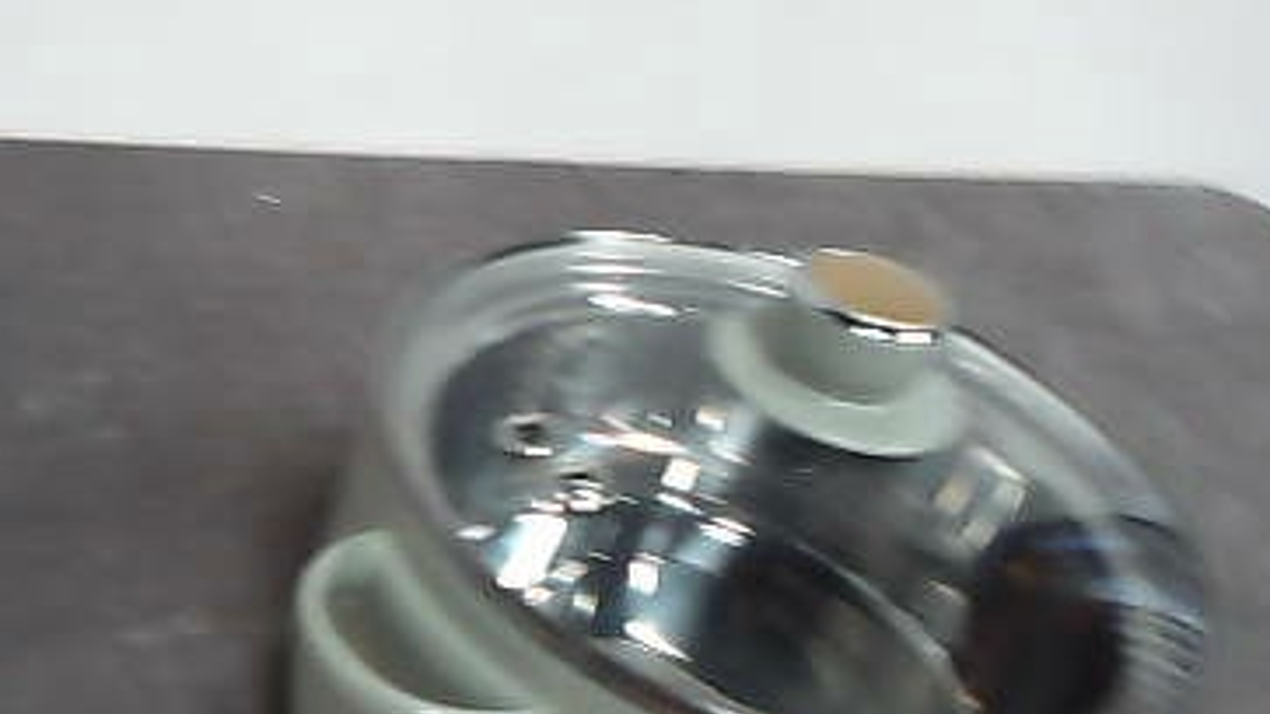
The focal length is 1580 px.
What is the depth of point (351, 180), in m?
0.814
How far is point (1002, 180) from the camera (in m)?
1.039
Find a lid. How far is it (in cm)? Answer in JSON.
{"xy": [659, 509], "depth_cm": 53.8}
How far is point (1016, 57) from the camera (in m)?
0.991
